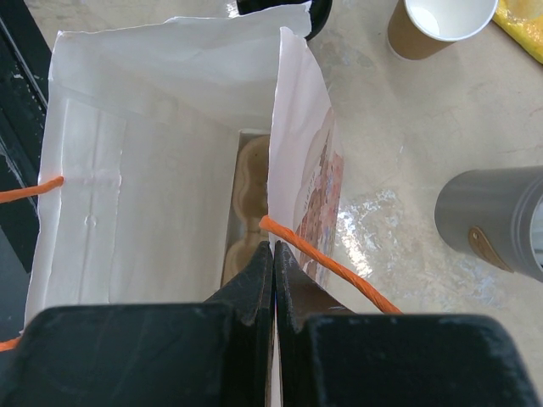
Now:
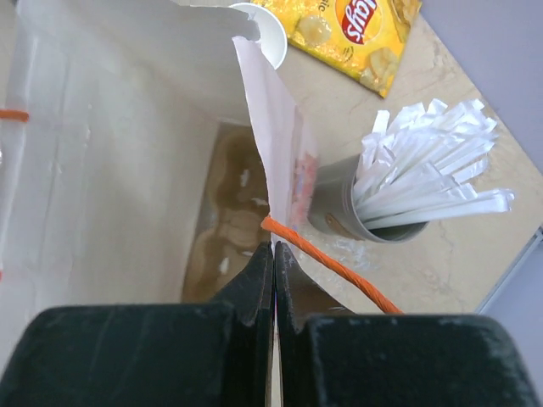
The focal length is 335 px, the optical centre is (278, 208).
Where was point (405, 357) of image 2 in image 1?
on the gripper
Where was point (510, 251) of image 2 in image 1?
out of view
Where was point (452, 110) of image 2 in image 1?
out of view
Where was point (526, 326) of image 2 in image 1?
out of view
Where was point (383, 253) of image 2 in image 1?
[513, 292]
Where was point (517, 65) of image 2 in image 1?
out of view
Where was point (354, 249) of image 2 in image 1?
[478, 277]
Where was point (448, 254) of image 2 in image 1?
out of view
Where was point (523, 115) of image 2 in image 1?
out of view
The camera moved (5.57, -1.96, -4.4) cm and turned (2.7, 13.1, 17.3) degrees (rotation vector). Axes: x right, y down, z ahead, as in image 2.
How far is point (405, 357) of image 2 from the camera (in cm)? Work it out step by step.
Same point in image 1: it moves with the camera, so can't triangulate
Estimated depth ~ 3.1 cm
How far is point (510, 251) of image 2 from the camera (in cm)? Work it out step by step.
Same point in image 1: out of view, so can't triangulate
Estimated depth ~ 57.9 cm
